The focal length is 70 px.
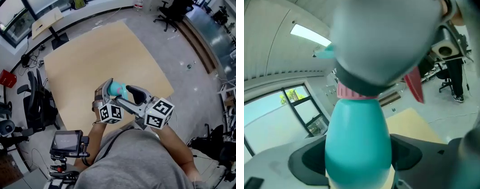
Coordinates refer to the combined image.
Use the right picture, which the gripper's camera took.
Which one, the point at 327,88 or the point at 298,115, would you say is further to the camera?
the point at 327,88

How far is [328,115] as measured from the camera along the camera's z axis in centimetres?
241.9

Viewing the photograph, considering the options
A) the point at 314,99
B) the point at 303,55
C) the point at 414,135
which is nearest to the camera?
the point at 414,135

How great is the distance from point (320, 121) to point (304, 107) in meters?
0.82

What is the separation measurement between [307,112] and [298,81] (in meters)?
1.24

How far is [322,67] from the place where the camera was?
3.03 metres

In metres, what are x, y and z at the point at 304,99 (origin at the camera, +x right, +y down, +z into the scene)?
(-2.182, 0.124, 2.134)

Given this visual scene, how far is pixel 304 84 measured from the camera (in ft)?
7.76

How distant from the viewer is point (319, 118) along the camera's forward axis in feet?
7.70

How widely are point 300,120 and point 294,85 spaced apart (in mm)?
1381

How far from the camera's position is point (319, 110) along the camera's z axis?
2450 mm

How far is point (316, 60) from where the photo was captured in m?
2.24

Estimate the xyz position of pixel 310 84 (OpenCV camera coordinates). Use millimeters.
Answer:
(-2074, -430, 2326)

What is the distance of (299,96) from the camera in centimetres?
203.9

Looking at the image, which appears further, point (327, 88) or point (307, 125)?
point (327, 88)

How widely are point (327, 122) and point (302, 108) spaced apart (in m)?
1.14

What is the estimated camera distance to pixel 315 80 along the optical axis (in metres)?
2.67
